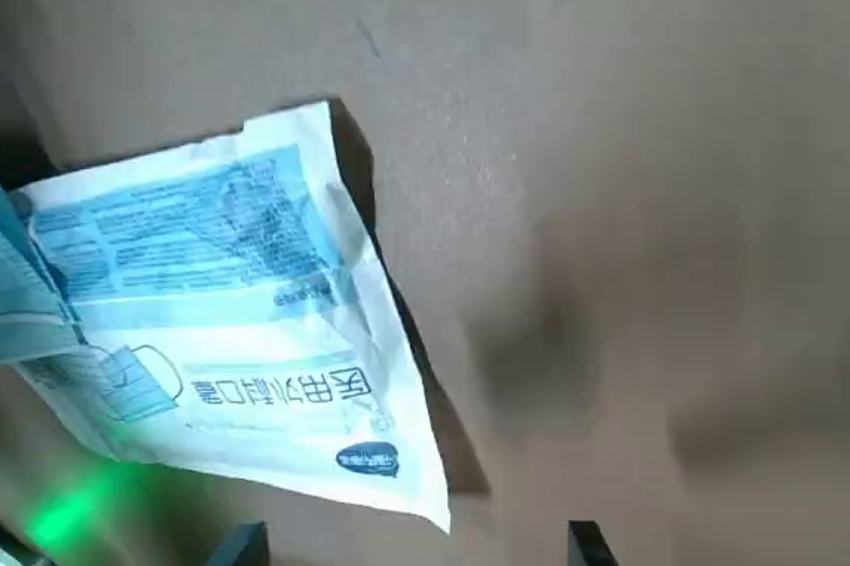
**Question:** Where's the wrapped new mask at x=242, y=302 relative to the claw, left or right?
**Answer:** Left

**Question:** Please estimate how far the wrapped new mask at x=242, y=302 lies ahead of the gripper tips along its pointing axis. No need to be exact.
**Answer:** 4 cm

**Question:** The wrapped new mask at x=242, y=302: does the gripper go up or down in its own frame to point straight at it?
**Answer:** Up

